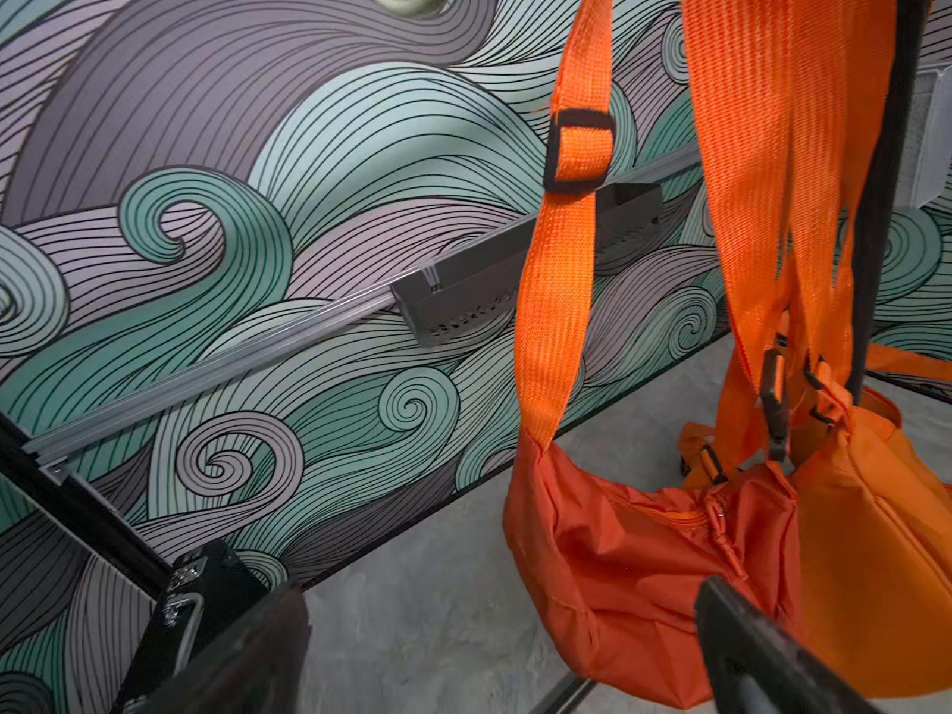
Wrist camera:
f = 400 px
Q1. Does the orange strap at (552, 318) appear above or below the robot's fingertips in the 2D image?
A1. above

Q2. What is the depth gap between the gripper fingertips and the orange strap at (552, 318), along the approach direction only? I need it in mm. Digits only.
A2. 140

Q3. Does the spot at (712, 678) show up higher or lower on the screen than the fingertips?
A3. lower

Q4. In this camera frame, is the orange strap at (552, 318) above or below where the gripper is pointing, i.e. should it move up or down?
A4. up

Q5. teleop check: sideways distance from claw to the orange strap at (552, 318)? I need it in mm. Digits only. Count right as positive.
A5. 28

